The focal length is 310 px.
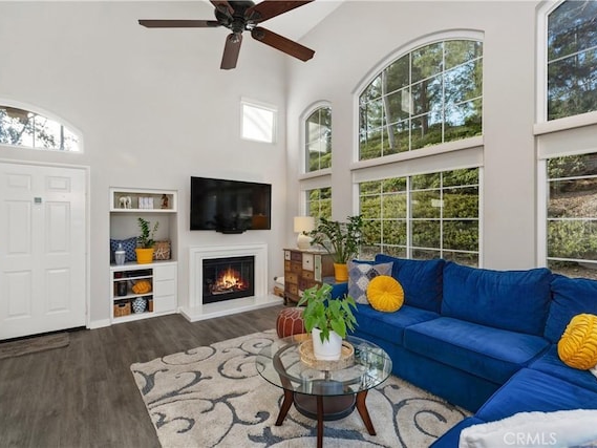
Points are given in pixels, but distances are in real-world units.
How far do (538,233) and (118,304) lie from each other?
5.22 m

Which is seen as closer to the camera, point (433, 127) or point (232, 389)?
point (232, 389)

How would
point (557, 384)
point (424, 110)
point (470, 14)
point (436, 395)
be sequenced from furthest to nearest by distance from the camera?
1. point (424, 110)
2. point (470, 14)
3. point (436, 395)
4. point (557, 384)

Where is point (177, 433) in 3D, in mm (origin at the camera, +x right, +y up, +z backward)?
(-794, -1386, -2055)

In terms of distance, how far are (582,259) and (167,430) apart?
139 inches

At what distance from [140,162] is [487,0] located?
468 centimetres

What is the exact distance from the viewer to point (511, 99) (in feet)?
9.38

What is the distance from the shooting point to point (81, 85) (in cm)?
415

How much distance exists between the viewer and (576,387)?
1666 mm

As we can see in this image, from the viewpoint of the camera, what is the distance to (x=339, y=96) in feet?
15.8

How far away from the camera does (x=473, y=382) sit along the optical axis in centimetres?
215

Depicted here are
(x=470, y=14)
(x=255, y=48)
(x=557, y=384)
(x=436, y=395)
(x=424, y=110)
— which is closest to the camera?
(x=557, y=384)

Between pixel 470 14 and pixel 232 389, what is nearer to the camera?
pixel 232 389

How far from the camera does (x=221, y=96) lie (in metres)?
5.25

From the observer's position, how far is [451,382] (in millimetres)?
2275

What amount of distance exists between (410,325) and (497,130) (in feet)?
6.83

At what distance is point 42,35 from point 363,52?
13.6 feet

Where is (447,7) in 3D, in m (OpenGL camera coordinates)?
(1.66, 2.41, -3.36)

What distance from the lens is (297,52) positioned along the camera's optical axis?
10.6 ft

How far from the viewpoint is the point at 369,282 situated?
10.6 ft

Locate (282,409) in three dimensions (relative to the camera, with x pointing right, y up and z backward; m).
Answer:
(-0.10, -1.26, -2.09)

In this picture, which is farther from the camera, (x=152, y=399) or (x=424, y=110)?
(x=424, y=110)

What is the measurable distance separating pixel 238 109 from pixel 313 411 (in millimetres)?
4798
